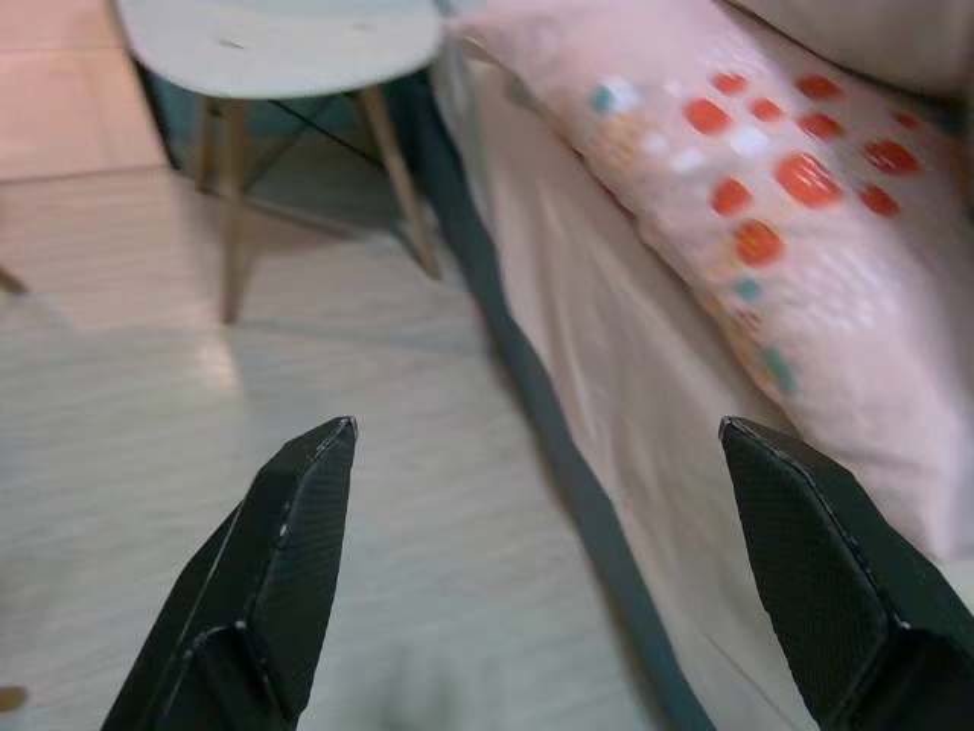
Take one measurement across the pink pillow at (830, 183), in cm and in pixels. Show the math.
Actual size ≈ 18.5 cm
Endpoints: (698, 298), (912, 112)
Size in the image = √((912 − 698)² + (298 − 112)²) = 284 px
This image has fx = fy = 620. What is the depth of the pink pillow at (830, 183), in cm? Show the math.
Distance = focal length × actual size / size in the image = 620 × 18.5 / 284 = 40.4 cm
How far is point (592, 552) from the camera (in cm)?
81.1
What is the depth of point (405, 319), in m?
0.976
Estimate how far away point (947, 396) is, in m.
0.321
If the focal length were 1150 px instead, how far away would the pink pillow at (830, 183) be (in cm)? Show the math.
Distance = focal length × actual size / size in the image = 1150 × 18.5 / 284 = 74.9 cm
